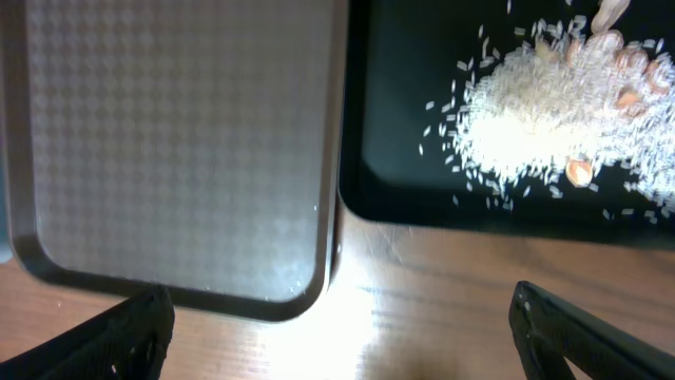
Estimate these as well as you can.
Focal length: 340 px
**How far does the camera sit from the spot at pixel <128, 305>?
[a] 16.6 cm
[b] 8.0 cm
[c] 1.8 cm
[d] 3.8 cm**
[b]

**Quick one: the spot at pixel <480, 121> or the spot at pixel <103, 198>, which is farther out from the camera?
[a] the spot at pixel <480, 121>
[b] the spot at pixel <103, 198>**
[b]

**Depth order question: does the spot at pixel <160, 178> come after the spot at pixel <33, 326> going away from the camera?
[a] Yes
[b] No**
[b]

